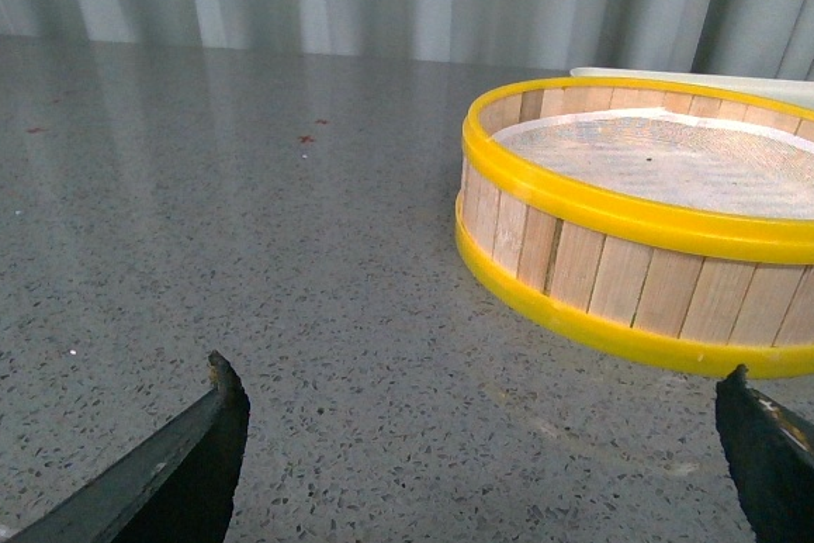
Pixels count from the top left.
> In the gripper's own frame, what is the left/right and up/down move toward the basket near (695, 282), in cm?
right: 8.9 centimeters, down: 3.3 centimeters
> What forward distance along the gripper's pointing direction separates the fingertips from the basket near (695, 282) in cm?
9.8 centimeters
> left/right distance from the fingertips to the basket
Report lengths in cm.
right: 8.9 centimeters
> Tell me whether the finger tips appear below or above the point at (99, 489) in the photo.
above
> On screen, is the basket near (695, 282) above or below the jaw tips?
above
